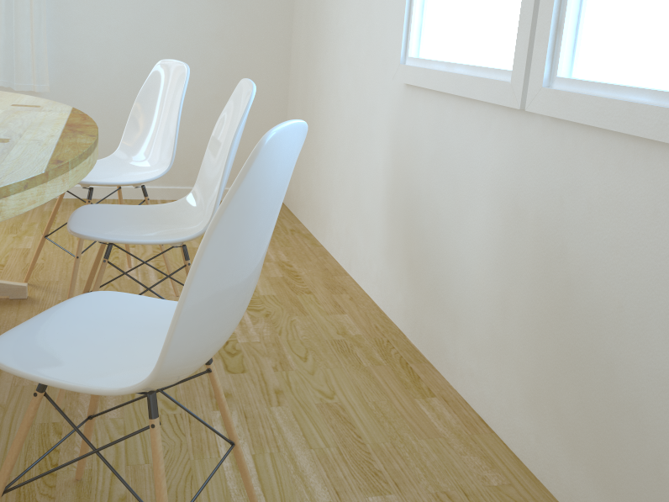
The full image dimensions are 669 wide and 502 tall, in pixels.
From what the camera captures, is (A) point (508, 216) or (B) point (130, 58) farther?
(B) point (130, 58)

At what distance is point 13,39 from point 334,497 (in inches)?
128

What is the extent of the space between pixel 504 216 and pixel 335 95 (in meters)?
1.72

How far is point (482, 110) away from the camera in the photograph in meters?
2.15

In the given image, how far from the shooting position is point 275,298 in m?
3.00

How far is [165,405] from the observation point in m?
2.11

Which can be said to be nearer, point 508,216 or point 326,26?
point 508,216

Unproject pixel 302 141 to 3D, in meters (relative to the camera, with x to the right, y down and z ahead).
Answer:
(-0.06, -0.19, 1.32)

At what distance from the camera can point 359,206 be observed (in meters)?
3.23

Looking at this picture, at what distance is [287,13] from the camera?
4.37m

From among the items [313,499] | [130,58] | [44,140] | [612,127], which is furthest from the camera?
[130,58]

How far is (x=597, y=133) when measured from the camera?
5.39 ft

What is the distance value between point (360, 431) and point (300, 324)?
0.77m

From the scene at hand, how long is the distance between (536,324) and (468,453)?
39cm

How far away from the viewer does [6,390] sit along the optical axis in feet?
6.98

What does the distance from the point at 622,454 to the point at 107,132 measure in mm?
3496

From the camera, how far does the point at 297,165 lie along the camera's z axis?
4.31 meters

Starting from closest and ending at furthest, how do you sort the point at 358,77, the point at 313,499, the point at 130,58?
the point at 313,499, the point at 358,77, the point at 130,58

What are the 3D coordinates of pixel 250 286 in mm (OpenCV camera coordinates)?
(-150, 63, 1341)

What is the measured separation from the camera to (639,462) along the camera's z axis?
1537mm

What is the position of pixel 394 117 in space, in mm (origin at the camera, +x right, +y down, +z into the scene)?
(230, -512, 2822)

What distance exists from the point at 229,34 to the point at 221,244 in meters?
3.44

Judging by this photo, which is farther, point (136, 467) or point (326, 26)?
point (326, 26)
